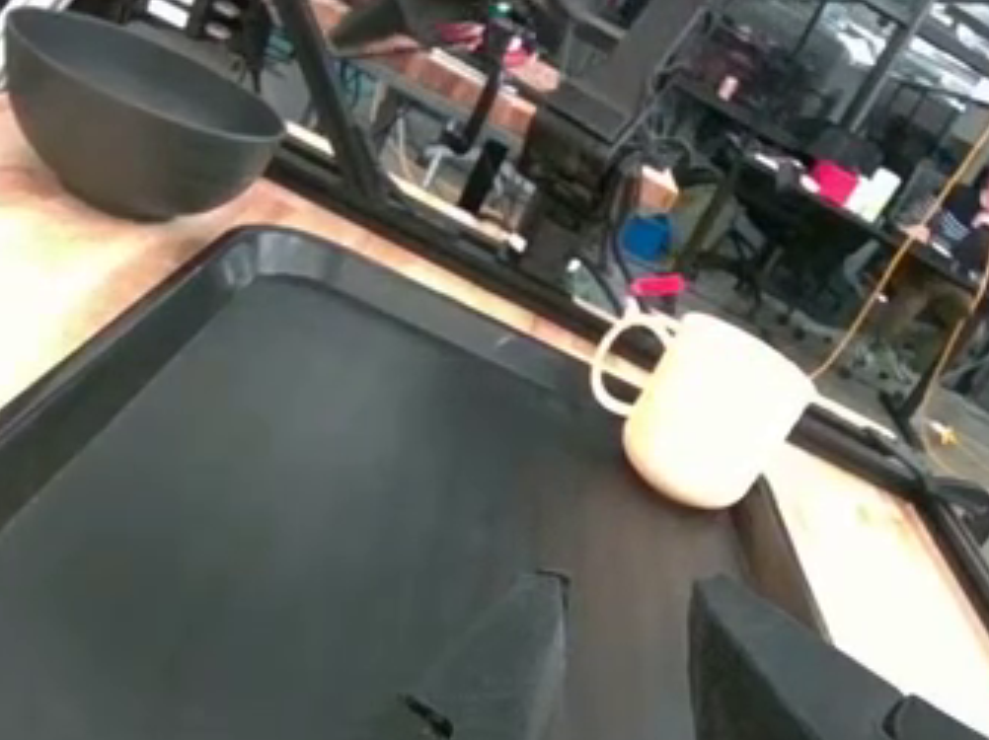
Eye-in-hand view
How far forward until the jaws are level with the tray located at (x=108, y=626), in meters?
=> ~0.159 m
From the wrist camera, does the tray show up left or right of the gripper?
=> left
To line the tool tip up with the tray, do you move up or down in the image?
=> down
